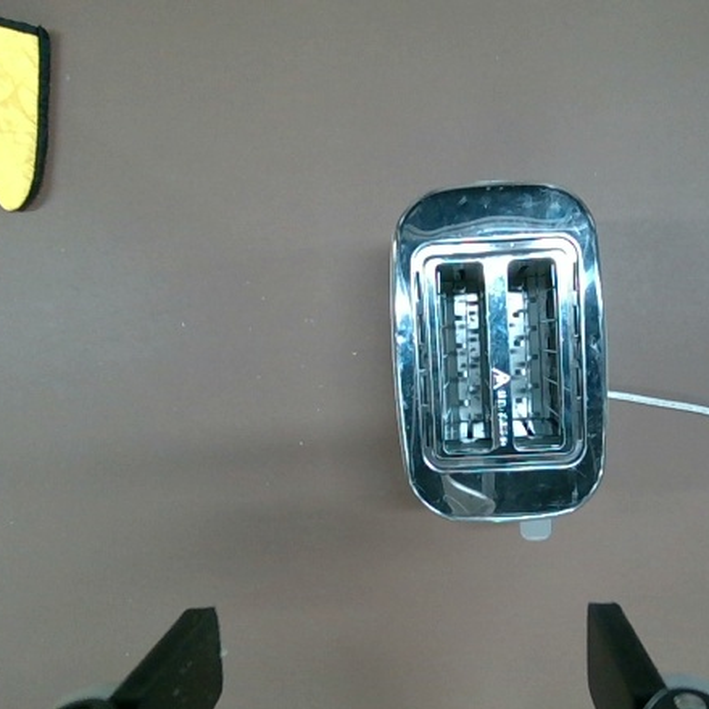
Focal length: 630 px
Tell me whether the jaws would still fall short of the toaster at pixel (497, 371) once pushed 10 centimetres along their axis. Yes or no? Yes
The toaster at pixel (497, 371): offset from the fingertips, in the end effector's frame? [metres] Right by 0.05 metres / up by 0.04 metres / forward by 0.30 metres
